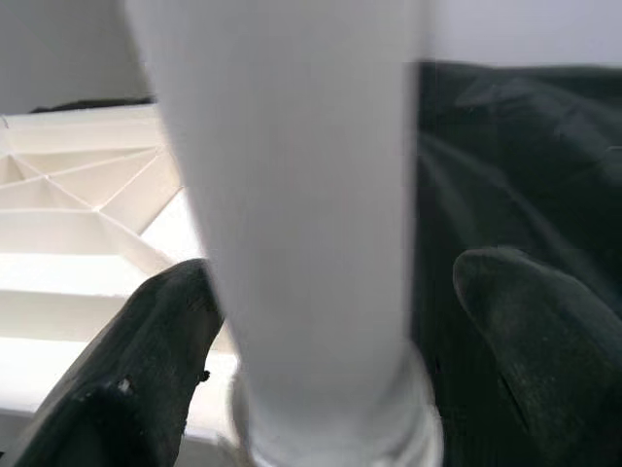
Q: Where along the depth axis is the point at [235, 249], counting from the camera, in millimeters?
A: 64
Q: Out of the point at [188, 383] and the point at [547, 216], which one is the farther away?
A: point at [547, 216]
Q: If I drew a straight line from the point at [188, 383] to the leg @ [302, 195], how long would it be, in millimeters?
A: 42
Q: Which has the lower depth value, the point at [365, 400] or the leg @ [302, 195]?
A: leg @ [302, 195]
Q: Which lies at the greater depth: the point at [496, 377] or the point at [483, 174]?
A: point at [483, 174]
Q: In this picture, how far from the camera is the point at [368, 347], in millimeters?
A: 73
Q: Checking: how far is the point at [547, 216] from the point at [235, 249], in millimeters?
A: 202
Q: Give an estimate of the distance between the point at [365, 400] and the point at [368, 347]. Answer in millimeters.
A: 13
